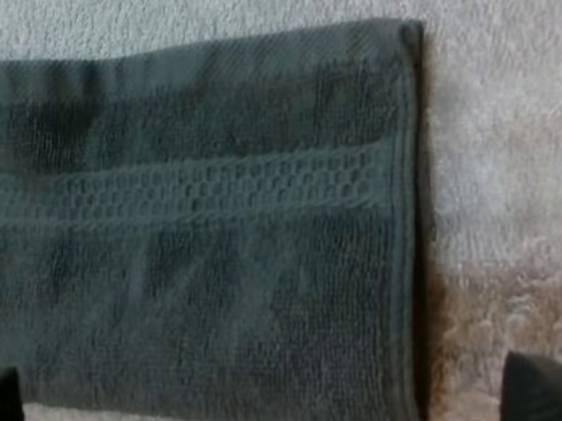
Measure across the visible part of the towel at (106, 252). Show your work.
Real size ≈ 14.9 cm
Edges: (106, 59), (107, 409)
Apparent size = √((107 - 106)² + (409 - 59)²) = 350 px
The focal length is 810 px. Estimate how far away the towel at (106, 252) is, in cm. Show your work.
Depth = focal length · real size / apparent size = 810 · 14.9 / 350 = 34.5 cm
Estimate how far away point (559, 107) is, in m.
0.26
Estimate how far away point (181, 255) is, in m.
0.32
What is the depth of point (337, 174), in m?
0.30
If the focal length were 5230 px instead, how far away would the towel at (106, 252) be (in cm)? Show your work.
Depth = focal length · real size / apparent size = 5230 · 14.9 / 350 = 222.6 cm
